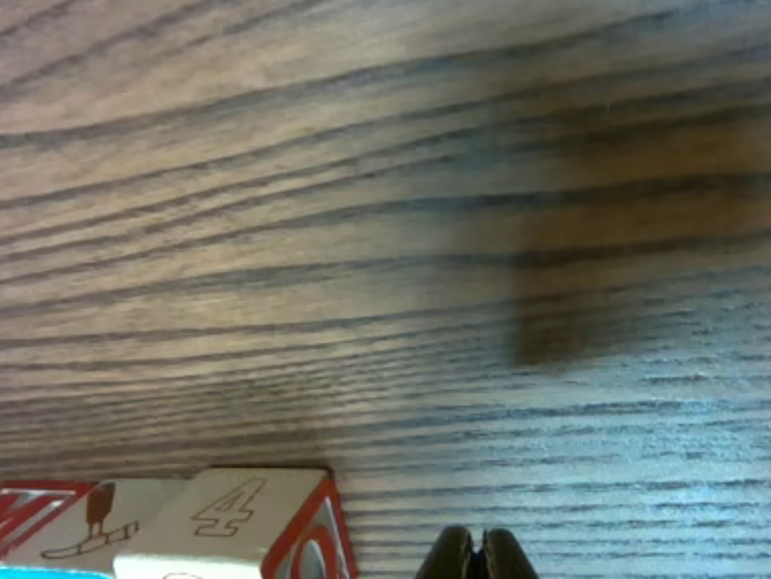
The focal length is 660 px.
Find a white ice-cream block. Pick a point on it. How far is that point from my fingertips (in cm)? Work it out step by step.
Where the fingertips would meet: pixel (473, 564), depth ≈ 9.5 cm
White ice-cream block: pixel (235, 569), depth ≈ 11.0 cm
Ahead = object depth − fingertip depth = 11.0 − 9.5 = 1.5 cm
Right of the fingertips ≈ -4.0 cm
Down from the fingertips ≈ 0.7 cm
Total distance = √(ahead² + right² + down²) = √(1.5² + (-4.0)² + 0.7²) = 4.3 cm
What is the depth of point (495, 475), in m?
0.127
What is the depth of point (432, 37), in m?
0.101
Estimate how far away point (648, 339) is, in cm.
11.0
